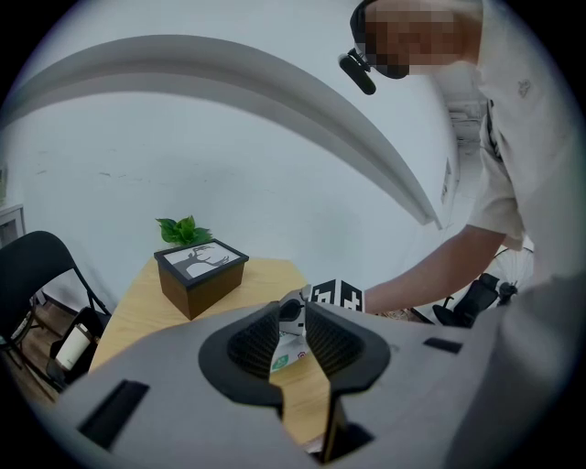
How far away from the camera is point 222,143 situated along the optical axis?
1.416ft

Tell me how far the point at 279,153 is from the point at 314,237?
44.9 cm

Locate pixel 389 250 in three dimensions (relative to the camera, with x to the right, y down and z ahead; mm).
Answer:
(921, 158, 1157)

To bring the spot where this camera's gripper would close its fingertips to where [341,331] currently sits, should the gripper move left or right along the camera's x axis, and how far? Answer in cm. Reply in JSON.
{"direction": "right", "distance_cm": 1.8}

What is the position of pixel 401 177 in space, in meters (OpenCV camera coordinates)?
(0.815, -0.426, 0.839)

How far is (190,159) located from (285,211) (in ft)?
1.436

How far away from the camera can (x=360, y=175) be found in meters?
0.730

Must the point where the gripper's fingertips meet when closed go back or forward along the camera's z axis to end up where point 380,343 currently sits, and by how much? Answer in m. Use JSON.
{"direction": "back", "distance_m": 0.066}

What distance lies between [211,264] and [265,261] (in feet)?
1.080

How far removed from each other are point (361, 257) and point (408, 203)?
2.468 feet

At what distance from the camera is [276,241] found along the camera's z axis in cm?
65.6

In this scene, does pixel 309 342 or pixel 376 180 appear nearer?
pixel 309 342

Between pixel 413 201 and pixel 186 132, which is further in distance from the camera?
pixel 413 201

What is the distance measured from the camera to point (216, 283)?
30.8cm

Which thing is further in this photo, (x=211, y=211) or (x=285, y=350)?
(x=211, y=211)

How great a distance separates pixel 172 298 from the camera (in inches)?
9.99

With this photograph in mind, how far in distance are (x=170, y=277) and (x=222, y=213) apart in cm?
33.8

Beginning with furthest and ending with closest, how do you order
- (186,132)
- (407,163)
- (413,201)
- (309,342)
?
(413,201) → (407,163) → (186,132) → (309,342)

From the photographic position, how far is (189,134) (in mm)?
371

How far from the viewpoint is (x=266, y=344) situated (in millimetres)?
87

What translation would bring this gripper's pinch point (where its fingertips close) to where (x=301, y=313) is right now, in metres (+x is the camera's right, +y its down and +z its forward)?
(0.009, 0.096, 0.127)

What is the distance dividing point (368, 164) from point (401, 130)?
28.8cm

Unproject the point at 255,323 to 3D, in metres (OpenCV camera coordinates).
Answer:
(-0.024, 0.058, 0.078)

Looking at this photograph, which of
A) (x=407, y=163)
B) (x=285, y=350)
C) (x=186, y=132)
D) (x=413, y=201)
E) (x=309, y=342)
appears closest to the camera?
(x=309, y=342)

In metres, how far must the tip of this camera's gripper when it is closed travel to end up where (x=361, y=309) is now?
0.129

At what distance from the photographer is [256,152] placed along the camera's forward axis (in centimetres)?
49.2

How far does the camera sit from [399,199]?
3.211 ft
